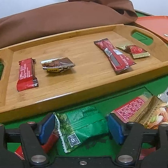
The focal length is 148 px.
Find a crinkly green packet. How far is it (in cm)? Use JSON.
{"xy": [82, 127], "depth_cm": 15.2}
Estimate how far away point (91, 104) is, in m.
0.209
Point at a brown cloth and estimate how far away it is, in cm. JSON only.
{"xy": [24, 22], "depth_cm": 41.7}
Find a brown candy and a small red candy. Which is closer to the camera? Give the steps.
Brown candy: at (57, 65), depth: about 24.6 cm
Small red candy: at (135, 50), depth: about 28.7 cm
Comparison: 24.6 < 28.7
Answer: brown candy
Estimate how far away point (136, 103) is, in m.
0.193
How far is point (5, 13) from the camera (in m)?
0.801
